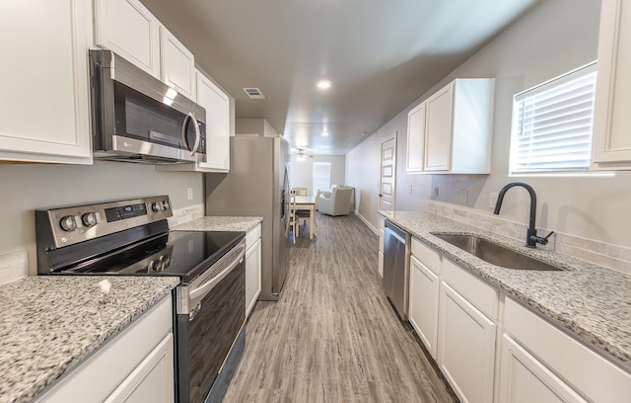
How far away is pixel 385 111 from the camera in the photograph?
4.37m

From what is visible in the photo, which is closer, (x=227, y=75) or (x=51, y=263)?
(x=51, y=263)

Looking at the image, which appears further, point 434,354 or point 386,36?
point 386,36

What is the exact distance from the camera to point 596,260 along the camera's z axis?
1309 mm

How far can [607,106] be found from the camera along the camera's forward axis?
0.93m

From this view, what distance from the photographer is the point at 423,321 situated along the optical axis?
6.41ft

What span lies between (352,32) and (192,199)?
1.99 meters

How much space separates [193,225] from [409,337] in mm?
2064

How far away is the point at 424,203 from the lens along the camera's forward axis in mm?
3432

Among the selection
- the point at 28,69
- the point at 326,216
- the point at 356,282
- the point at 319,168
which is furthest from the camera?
the point at 319,168

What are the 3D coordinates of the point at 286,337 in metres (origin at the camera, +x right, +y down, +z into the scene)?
(-0.25, 1.15, 2.20)

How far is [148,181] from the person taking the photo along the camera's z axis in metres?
1.82

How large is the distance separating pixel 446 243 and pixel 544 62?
51.6 inches

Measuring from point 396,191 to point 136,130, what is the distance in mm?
4194

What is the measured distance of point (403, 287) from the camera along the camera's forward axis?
2.31 m

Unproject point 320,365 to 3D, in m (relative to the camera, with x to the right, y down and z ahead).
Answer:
(0.04, 1.19, 1.88)

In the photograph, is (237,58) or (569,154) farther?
(237,58)

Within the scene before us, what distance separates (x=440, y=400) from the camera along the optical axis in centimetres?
159

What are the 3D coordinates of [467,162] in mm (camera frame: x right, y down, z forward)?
(1245, -318, 2121)

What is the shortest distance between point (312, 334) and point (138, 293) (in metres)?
1.67

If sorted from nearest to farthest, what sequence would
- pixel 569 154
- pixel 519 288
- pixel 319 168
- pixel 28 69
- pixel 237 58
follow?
pixel 28 69 → pixel 519 288 → pixel 569 154 → pixel 237 58 → pixel 319 168

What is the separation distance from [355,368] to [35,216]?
199 centimetres

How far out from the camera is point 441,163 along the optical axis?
2.27 metres
